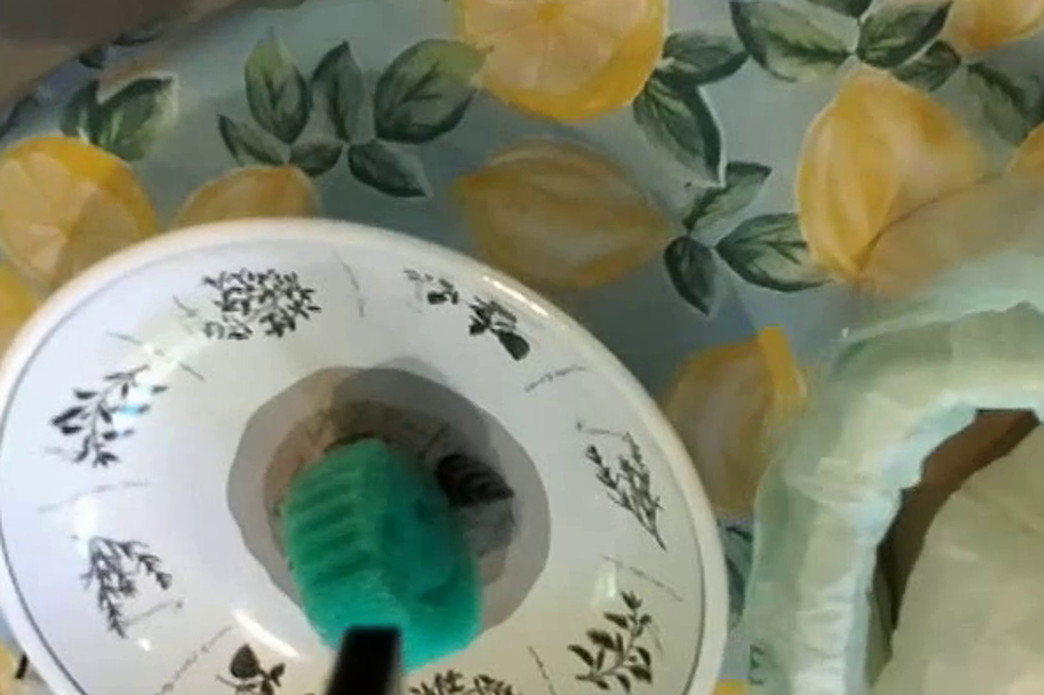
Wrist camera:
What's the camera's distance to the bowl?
56.0cm
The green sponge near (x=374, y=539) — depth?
52.2cm
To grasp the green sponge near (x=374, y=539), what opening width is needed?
7.4cm
